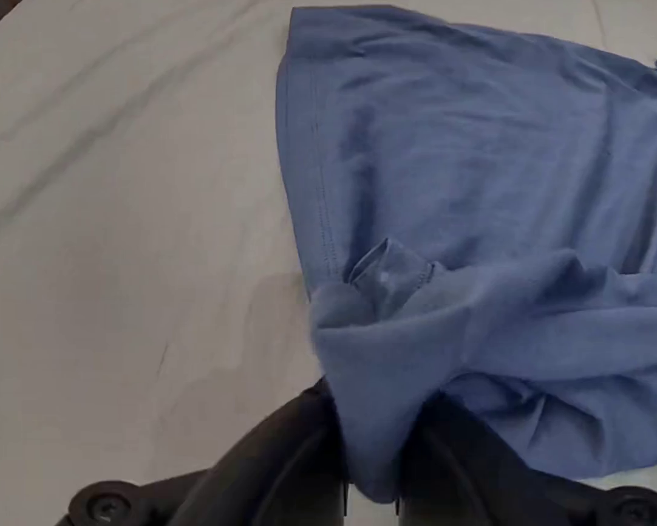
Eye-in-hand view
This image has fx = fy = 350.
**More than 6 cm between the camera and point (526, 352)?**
Yes.

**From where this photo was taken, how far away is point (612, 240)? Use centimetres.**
About 15.8 cm.

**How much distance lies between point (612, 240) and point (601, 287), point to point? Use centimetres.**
About 5.7 cm.

